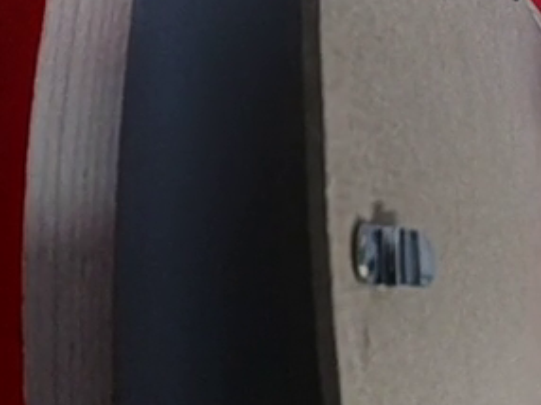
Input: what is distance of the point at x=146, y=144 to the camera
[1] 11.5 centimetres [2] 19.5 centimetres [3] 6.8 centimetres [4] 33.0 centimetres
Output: [1] 11.5 centimetres
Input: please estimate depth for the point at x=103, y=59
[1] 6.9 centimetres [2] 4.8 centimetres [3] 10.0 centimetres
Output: [3] 10.0 centimetres
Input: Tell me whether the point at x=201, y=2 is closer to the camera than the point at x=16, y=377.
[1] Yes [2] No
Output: [2] No
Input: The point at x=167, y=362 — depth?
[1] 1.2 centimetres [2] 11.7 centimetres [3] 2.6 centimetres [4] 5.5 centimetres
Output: [2] 11.7 centimetres
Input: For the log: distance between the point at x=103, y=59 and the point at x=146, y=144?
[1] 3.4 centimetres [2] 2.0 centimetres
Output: [2] 2.0 centimetres
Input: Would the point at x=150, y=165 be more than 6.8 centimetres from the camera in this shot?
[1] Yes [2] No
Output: [1] Yes
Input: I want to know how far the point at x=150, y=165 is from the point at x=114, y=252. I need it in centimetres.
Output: 1.8 centimetres
